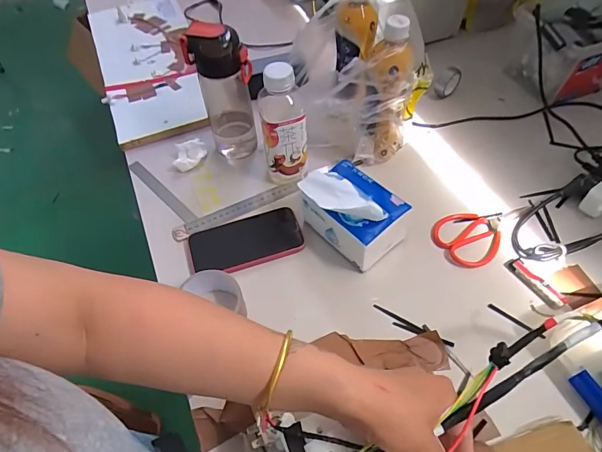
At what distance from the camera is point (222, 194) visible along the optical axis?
647 millimetres

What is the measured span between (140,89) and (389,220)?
567 mm

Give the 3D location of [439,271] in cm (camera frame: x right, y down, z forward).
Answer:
(19.2, 6.3, 56.0)

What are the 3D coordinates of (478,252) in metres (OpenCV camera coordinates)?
(0.249, 0.038, 0.570)

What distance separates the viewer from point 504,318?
51.3cm

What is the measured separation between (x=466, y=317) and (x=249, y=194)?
0.36 m

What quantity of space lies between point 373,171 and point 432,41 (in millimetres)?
423

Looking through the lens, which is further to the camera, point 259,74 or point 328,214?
point 259,74

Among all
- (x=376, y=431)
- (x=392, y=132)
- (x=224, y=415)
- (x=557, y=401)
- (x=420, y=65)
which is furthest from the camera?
(x=392, y=132)

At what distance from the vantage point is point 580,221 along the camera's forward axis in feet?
2.04

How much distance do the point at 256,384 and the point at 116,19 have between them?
966mm

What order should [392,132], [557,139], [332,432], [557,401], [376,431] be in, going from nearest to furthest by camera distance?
[376,431]
[332,432]
[557,401]
[392,132]
[557,139]

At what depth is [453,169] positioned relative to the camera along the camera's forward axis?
0.71 metres

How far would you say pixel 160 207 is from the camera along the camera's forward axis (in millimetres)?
638

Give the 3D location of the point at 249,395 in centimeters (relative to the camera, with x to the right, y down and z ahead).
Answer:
(-3.9, 12.8, 29.9)

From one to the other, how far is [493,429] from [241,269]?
358 millimetres

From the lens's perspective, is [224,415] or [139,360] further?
[224,415]

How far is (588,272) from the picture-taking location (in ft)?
1.84

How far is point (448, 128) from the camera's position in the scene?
746 millimetres

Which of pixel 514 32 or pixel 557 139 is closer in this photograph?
pixel 557 139

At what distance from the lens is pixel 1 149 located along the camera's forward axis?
7.350 ft

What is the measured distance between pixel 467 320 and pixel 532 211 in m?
0.21

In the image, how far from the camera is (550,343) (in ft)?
1.63
